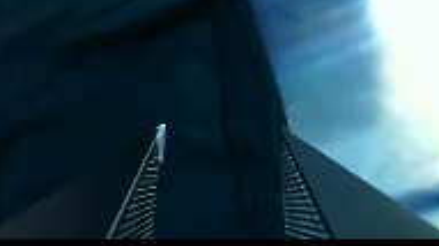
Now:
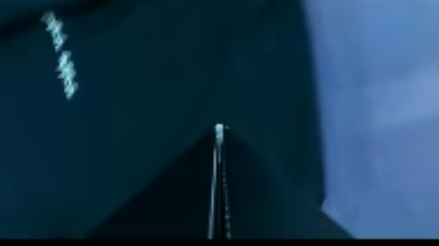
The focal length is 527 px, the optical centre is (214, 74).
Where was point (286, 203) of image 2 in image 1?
on the gripper
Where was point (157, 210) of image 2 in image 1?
on the gripper
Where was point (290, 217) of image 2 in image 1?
on the gripper
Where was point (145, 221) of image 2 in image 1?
on the gripper
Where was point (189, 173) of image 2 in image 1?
on the gripper
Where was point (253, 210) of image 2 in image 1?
on the gripper
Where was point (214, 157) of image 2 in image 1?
on the gripper
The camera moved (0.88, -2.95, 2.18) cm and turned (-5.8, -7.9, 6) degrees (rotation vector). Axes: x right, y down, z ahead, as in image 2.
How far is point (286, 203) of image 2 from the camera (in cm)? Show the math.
Same point in image 1: it moves with the camera, so can't triangulate
Estimated depth ~ 13.9 cm
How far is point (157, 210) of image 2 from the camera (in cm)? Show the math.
Same point in image 1: it moves with the camera, so can't triangulate
Estimated depth ~ 13.4 cm
